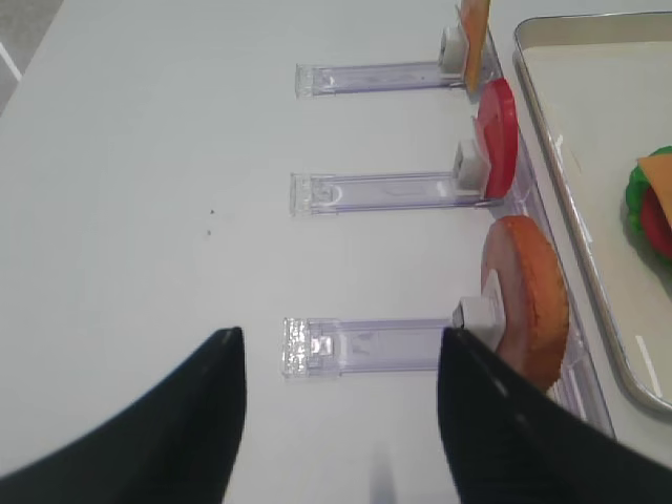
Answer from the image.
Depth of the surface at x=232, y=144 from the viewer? about 18.4 in
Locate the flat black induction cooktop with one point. I can't see the flat black induction cooktop here.
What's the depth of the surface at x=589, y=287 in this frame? about 13.4 in
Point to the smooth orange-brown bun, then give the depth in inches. x=525, y=299, 9.3 in
